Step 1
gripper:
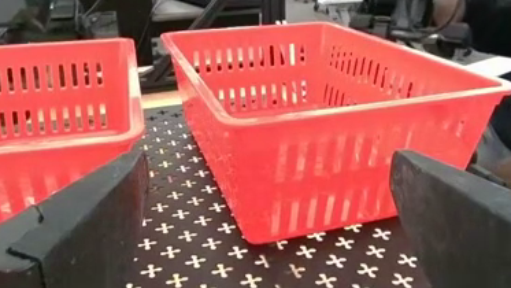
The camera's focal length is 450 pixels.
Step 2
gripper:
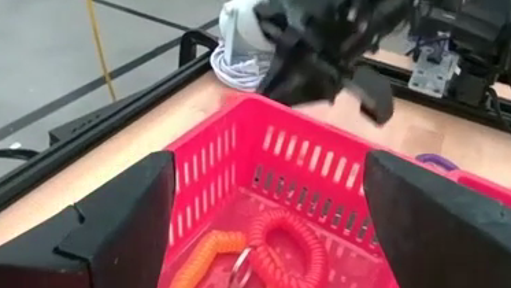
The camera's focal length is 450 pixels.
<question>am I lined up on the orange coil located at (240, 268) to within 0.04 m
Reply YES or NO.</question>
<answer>NO</answer>
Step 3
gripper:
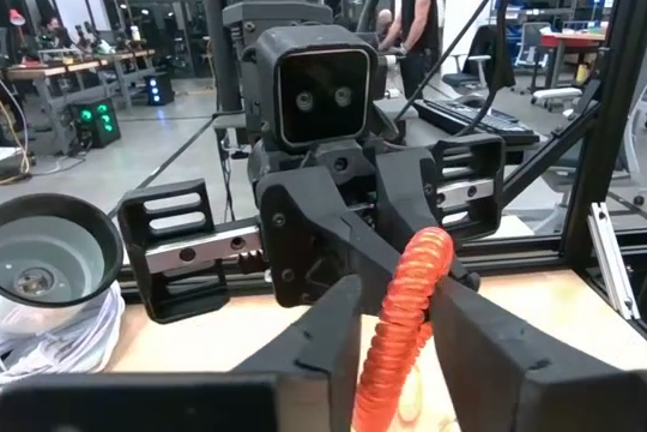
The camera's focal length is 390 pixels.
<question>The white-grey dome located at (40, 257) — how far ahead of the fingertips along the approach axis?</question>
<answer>about 0.246 m</answer>
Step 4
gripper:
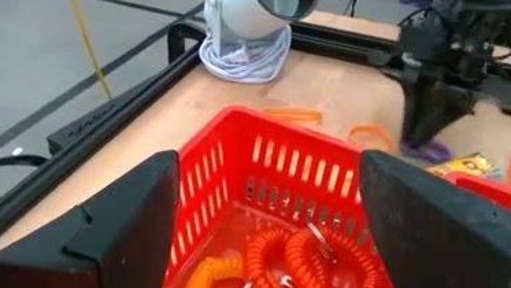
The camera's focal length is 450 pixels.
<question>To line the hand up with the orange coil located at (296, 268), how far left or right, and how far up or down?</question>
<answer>right 0.019 m, down 0.083 m</answer>
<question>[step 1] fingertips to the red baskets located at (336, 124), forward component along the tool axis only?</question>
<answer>about 0.040 m</answer>
